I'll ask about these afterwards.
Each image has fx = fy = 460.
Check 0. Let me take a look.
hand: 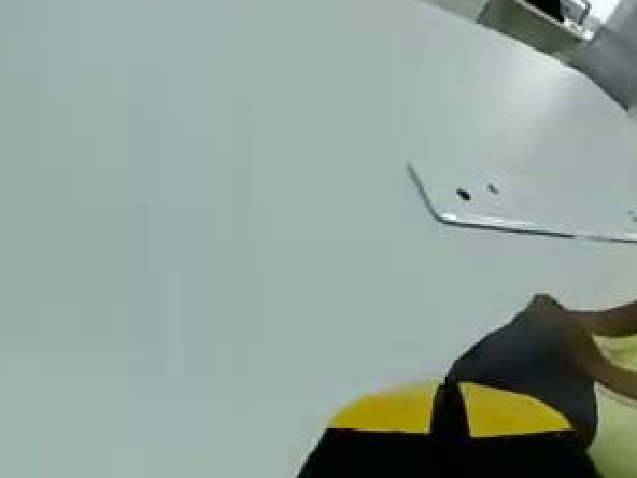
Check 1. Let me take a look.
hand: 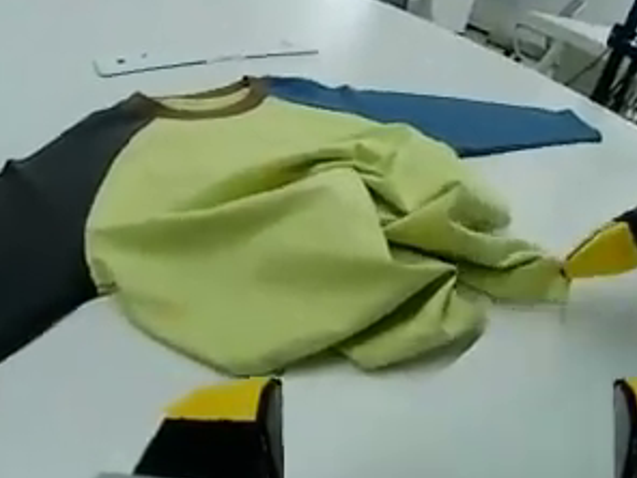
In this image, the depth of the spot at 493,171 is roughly 39 cm.
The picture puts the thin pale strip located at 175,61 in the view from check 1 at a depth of 46 cm.
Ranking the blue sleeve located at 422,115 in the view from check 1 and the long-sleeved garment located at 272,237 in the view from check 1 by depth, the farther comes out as the blue sleeve.
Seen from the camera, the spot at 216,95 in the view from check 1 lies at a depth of 41 cm.
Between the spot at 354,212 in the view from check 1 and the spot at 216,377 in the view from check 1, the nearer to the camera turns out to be the spot at 216,377 in the view from check 1.
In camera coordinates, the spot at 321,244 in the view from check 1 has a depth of 23 cm.
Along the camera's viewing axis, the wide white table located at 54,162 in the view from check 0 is 19 cm out.
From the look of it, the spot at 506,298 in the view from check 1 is 25 cm from the camera.
